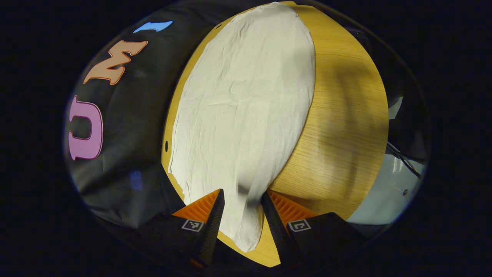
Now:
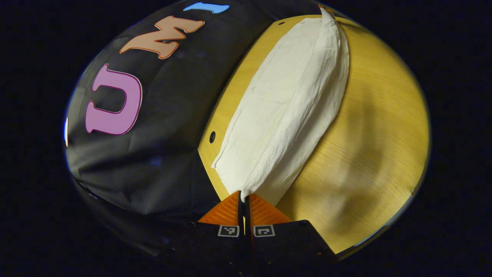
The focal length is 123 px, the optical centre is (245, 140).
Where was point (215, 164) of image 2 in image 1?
[170, 169]
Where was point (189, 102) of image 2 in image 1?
[141, 119]
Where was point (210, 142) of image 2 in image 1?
[166, 151]
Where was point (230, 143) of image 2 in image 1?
[173, 146]
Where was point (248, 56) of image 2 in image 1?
[186, 65]
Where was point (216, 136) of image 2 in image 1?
[168, 145]
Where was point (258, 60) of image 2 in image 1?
[191, 67]
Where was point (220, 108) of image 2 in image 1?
[167, 118]
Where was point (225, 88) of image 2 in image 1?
[170, 99]
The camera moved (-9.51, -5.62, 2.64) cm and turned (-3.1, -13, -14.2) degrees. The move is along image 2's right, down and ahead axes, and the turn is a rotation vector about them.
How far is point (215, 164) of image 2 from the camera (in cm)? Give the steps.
Same point in image 1: (170, 169)
Lens distortion: too large to triangulate
Depth ≈ 38.7 cm
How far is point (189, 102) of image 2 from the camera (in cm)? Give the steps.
Same point in image 1: (141, 119)
Lens distortion: too large to triangulate
Depth ≈ 51.0 cm
